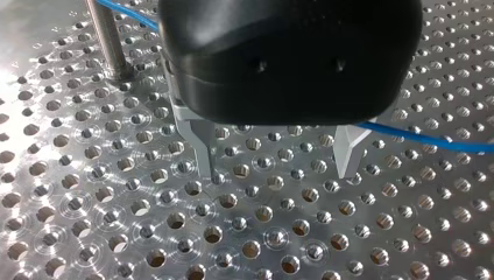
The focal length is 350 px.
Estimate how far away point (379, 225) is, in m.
0.187
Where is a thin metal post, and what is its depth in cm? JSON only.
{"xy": [120, 70], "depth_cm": 22.6}
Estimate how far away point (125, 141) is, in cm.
20.4
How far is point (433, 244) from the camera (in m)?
0.182
